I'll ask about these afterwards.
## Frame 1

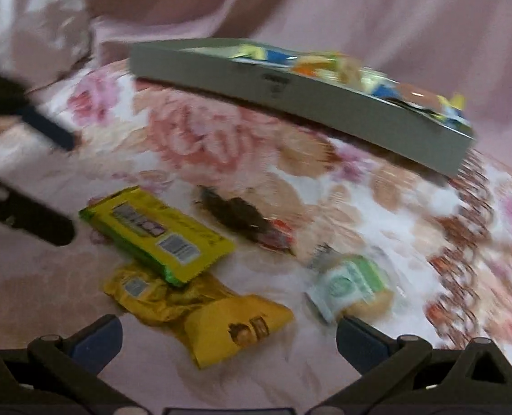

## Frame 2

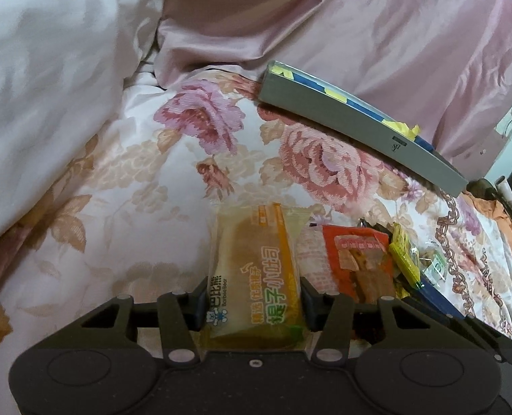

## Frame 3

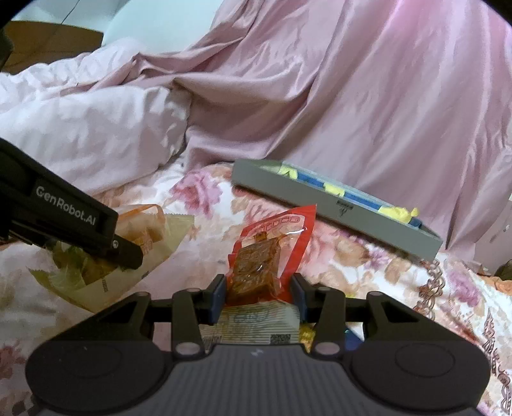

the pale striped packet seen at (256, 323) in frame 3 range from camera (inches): 4.8
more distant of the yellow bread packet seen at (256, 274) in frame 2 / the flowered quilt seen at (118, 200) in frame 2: flowered quilt
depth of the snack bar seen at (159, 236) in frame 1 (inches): 8.4
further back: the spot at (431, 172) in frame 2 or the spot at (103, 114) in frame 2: spot at (431, 172) in frame 2
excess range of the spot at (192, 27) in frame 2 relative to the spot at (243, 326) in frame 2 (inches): 8.1
